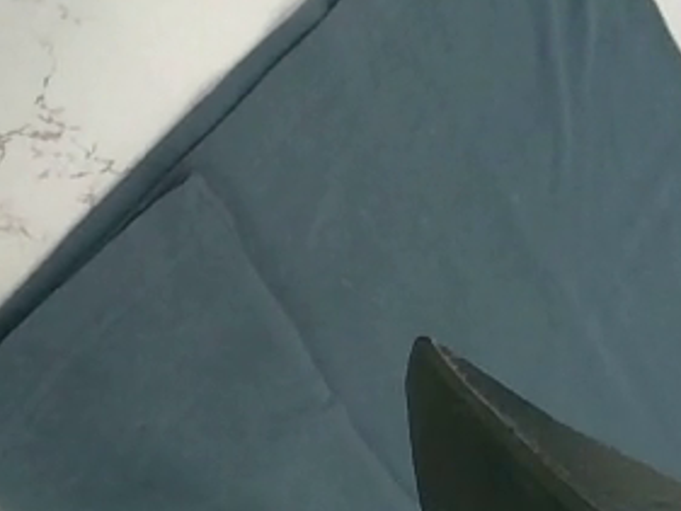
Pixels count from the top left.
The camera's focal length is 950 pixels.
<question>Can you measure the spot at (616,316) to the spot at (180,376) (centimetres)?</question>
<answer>23.3 centimeters</answer>
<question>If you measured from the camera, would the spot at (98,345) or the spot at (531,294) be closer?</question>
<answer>The spot at (98,345)</answer>
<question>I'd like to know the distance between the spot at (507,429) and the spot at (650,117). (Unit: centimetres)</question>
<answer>40.0 centimeters</answer>
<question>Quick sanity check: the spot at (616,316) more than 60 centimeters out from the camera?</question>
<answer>No</answer>
